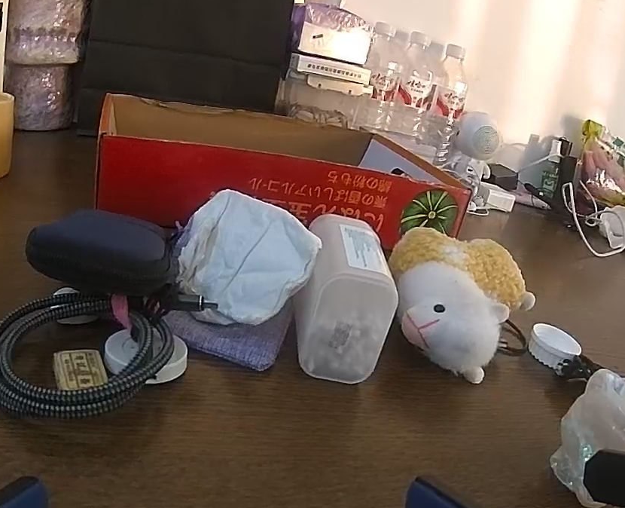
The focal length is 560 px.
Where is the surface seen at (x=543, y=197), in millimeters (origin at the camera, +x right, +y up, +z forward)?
(432, 115, 988)

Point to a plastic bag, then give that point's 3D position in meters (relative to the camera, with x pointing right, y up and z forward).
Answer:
(609,421), at (0.151, -0.076, 0.244)

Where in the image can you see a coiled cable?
[62, 401]

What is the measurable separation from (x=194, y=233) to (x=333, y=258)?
0.11 m

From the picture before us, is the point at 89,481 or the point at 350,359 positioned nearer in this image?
the point at 89,481

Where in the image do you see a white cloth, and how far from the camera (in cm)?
(244, 267), 31.3 cm

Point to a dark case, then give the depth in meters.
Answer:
(101,252), 0.245 meters

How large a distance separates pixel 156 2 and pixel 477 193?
519 millimetres

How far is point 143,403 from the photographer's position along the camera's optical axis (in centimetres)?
23.9

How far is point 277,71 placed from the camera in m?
0.72

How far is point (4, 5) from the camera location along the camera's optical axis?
568 millimetres

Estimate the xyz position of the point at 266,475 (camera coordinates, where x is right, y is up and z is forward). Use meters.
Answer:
(-0.017, -0.091, 0.218)

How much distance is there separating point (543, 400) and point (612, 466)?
133 mm

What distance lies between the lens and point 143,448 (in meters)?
0.21

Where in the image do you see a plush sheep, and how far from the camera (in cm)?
(455, 301), 32.5 cm

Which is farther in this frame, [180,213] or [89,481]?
[180,213]

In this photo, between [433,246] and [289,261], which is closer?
[289,261]

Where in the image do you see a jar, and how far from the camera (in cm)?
[346,312], 27.5 cm

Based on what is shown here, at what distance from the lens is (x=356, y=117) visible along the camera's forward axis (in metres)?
0.78

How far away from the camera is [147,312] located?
0.26 meters

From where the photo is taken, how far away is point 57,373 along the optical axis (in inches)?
8.88

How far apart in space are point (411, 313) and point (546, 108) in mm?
832

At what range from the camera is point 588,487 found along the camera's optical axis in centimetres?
21.6
